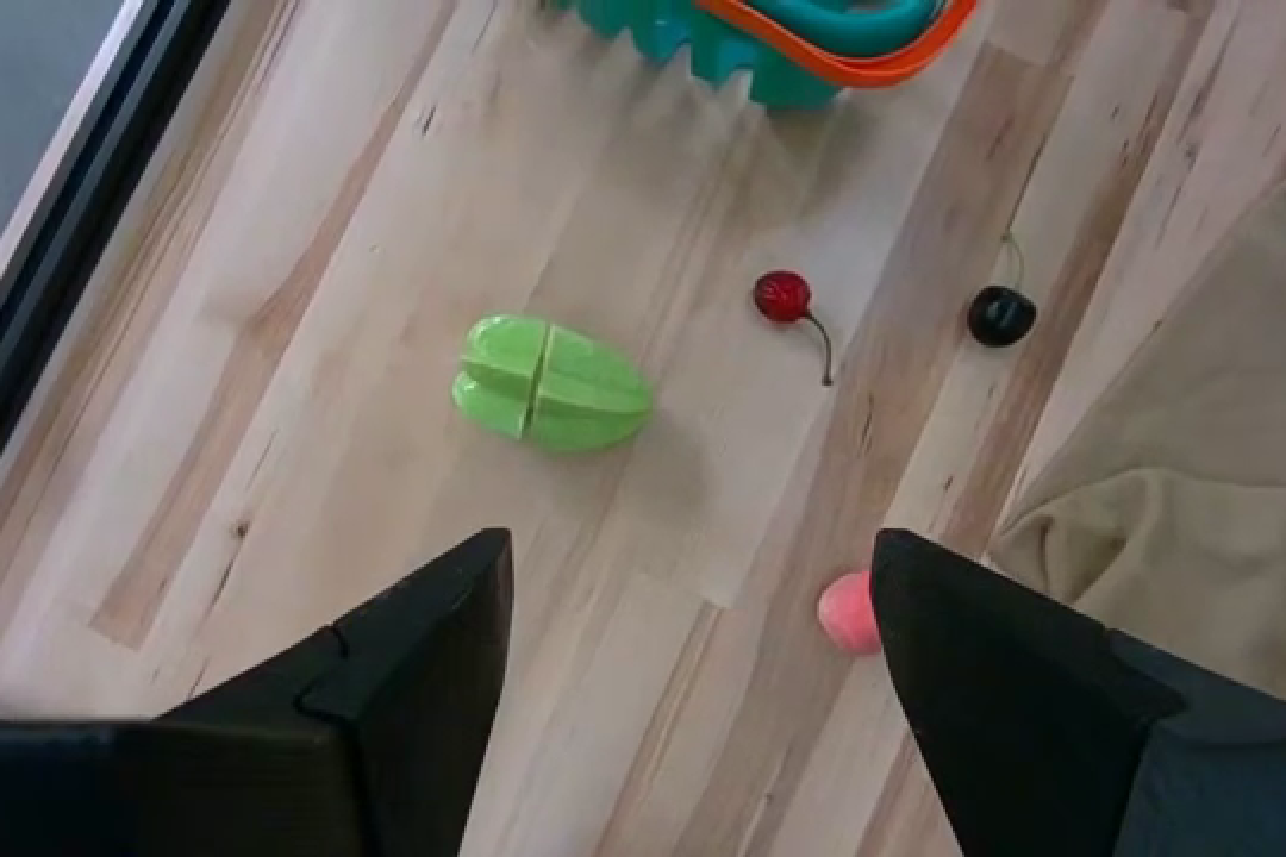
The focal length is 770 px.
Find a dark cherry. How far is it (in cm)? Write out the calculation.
Position in the image: (1001, 313)
Opposite edges: (987, 344), (1014, 290)
Span in the image = √((1014 − 987)² + (344 − 290)²) = 60 px
True span ≈ 2.4 cm
Distance = focal length × true span ÷ span in the image = 770 × 2.4 ÷ 60 = 30.8 cm
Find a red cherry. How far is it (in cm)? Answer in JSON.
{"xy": [779, 293], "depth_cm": 32.1}
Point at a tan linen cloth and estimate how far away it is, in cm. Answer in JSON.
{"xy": [1201, 522], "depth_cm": 31.1}
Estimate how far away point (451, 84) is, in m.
0.34
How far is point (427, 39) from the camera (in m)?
0.34
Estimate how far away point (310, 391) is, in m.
0.33
